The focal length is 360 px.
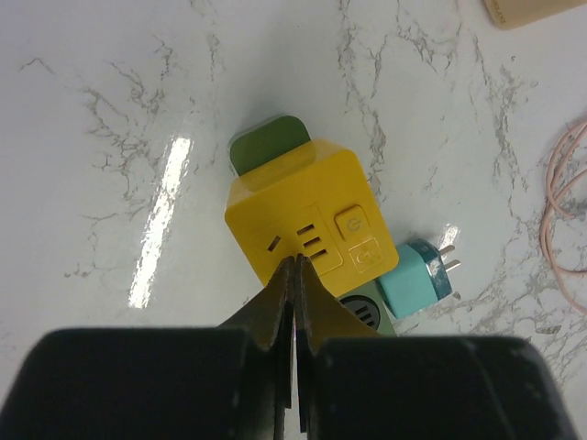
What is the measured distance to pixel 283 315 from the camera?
89mm

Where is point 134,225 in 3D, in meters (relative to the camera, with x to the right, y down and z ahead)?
(-0.102, 0.002, 0.223)

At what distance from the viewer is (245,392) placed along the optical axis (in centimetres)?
3.8

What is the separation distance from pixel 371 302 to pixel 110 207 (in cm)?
17.5

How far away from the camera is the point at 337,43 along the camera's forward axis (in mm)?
217

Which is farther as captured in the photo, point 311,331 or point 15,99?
point 15,99

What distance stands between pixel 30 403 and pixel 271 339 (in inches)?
1.75

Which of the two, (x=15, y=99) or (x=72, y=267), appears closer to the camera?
(x=15, y=99)

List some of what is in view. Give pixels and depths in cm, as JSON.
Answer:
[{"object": "yellow cube", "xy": [306, 216], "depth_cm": 14.6}, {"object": "teal plug", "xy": [416, 275], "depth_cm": 24.0}]

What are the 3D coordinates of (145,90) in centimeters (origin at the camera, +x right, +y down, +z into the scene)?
(-8.8, -7.5, 20.4)

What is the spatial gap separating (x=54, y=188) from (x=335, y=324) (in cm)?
20.3

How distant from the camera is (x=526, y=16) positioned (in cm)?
20.9

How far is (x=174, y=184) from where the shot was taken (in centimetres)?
22.1

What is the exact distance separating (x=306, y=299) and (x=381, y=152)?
16.7 centimetres

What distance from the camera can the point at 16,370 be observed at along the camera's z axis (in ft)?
0.77

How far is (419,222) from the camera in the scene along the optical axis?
26.1cm

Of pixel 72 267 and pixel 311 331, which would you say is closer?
pixel 311 331

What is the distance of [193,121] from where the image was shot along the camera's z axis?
21.4cm
